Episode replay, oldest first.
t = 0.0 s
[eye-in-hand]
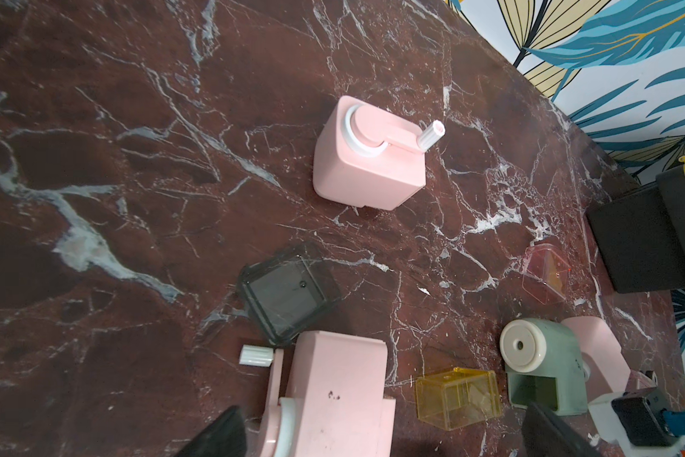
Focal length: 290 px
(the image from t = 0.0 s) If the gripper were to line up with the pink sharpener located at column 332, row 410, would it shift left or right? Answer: Left.
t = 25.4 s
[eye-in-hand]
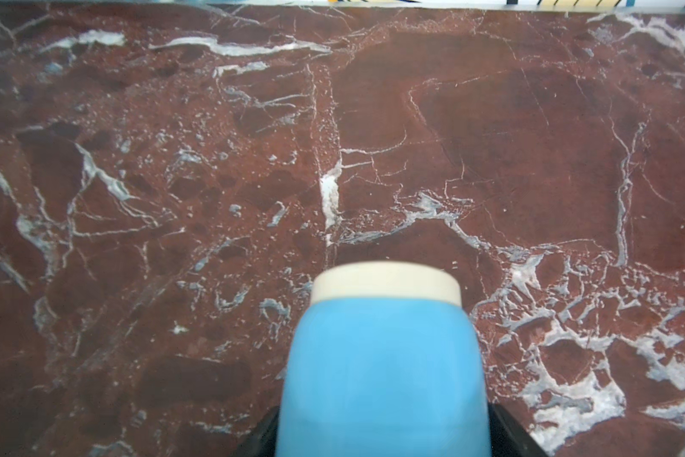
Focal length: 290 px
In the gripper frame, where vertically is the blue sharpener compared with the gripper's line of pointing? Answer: 3 centimeters up.
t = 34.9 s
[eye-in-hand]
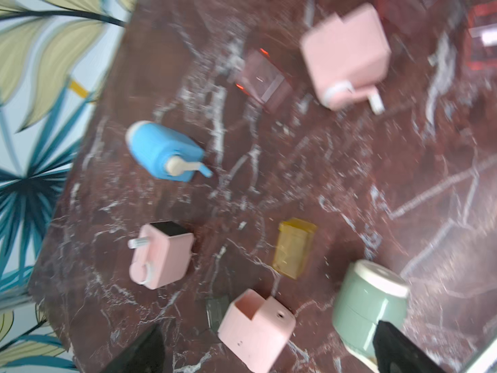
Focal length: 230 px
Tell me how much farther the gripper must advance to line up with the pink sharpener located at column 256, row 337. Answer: 11 centimeters.
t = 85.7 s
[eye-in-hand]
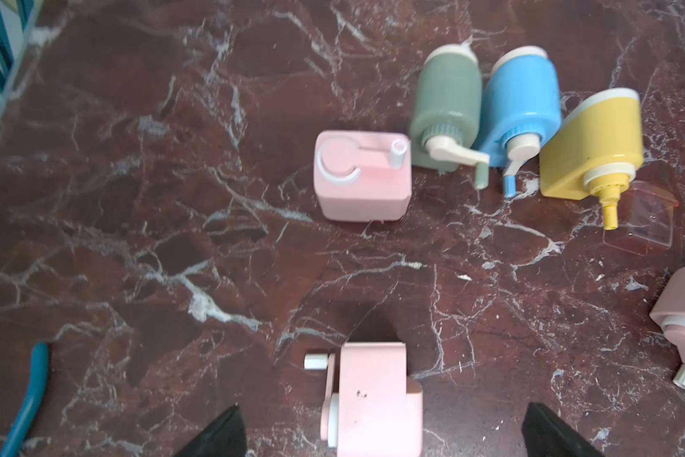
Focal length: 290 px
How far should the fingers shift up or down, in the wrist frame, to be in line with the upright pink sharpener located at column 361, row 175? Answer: 4 centimeters up.
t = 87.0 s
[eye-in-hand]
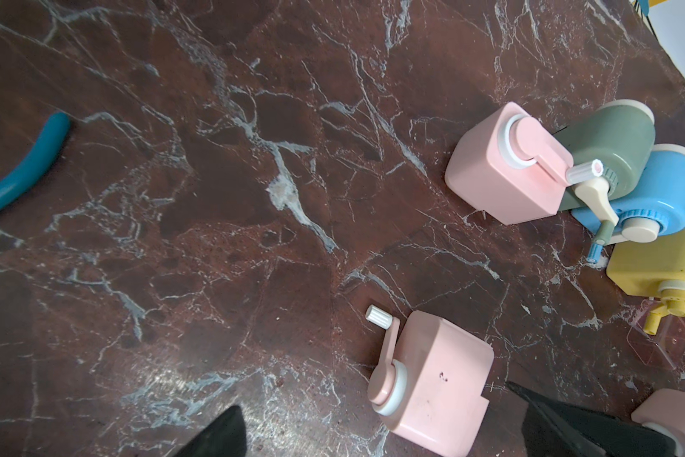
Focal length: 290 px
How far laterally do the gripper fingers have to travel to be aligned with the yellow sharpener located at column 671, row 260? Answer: 28 centimeters to the right.
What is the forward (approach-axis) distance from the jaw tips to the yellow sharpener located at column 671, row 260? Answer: 18 centimeters.
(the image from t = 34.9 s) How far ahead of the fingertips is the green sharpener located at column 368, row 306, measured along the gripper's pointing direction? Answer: 8 centimeters.
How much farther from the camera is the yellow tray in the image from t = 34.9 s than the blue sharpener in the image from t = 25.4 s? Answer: 20 centimeters.
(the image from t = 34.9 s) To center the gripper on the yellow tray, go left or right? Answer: Right.
